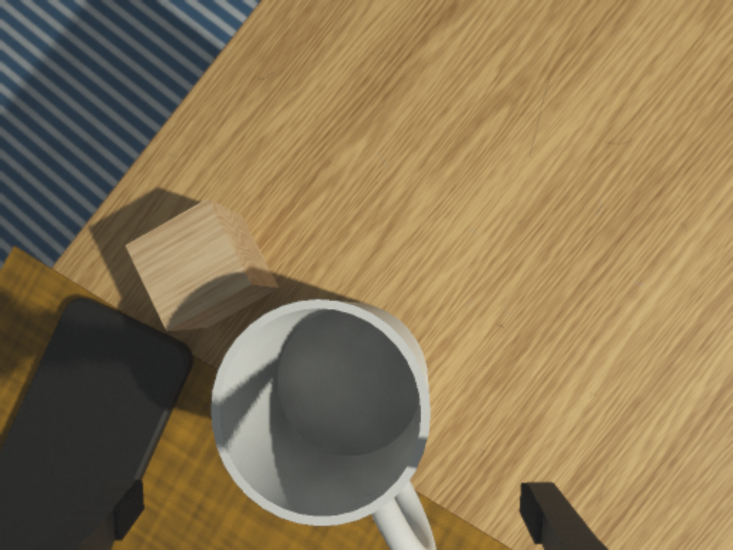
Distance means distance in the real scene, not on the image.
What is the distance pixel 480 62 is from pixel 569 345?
14.4cm

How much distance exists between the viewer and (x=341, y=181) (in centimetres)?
25.7

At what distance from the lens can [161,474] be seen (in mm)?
256

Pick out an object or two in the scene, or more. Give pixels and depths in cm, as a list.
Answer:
- mug [327, 417]: 24.4 cm
- phone [86, 417]: 25.3 cm
- block [201, 267]: 21.8 cm

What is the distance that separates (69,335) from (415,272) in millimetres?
176

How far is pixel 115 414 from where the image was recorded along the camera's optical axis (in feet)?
0.826

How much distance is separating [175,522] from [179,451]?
0.034 m

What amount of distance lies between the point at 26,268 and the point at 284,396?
155 millimetres

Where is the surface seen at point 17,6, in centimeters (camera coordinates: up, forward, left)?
(52.0, 99.4, 67.6)

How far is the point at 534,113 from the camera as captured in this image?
9.78 inches

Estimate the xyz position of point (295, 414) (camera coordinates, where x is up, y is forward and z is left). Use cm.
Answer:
(-6.7, 24.6, 3.4)

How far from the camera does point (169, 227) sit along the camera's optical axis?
8.70 inches

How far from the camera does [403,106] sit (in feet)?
0.839

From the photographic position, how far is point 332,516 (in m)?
0.171

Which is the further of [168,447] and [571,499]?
[168,447]

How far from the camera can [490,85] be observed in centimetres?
25.2
